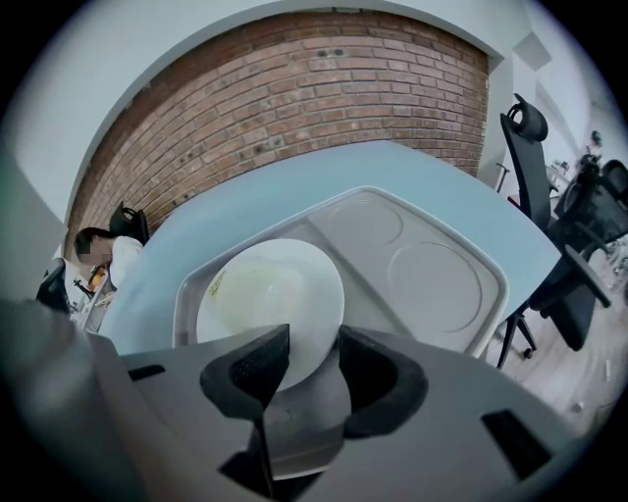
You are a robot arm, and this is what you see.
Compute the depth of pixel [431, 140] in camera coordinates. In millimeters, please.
Around 596 mm.

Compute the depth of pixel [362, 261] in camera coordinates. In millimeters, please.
Around 139 mm.

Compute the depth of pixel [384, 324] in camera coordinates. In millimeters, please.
Around 95 mm.

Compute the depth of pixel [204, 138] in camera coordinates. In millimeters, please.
Around 504 mm.

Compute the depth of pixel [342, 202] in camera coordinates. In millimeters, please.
Around 215 mm.

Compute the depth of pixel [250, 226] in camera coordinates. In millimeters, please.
Around 273 mm.

